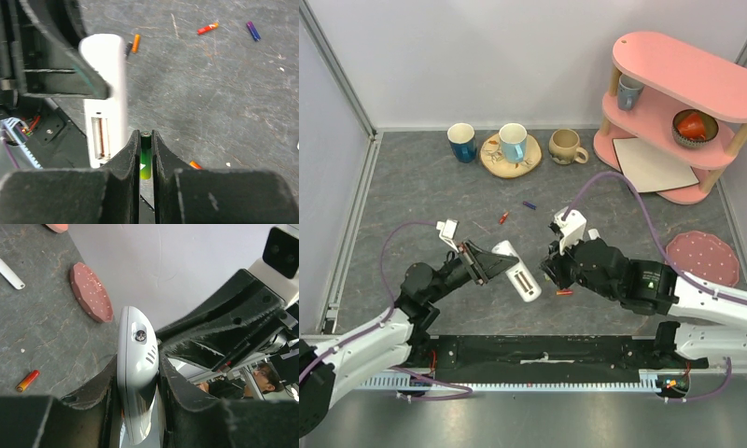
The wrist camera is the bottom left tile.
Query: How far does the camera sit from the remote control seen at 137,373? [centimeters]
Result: Approximately 9.2 cm.
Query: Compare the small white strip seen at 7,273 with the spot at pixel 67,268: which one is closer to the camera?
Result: The small white strip seen at 7,273.
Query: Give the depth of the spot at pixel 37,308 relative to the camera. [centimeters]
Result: Approximately 39.1 cm.
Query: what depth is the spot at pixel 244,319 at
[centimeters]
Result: Approximately 19.9 cm.
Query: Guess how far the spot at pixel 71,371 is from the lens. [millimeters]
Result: Approximately 412 mm.
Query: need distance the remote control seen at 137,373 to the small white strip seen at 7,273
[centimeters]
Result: Approximately 37.1 cm.
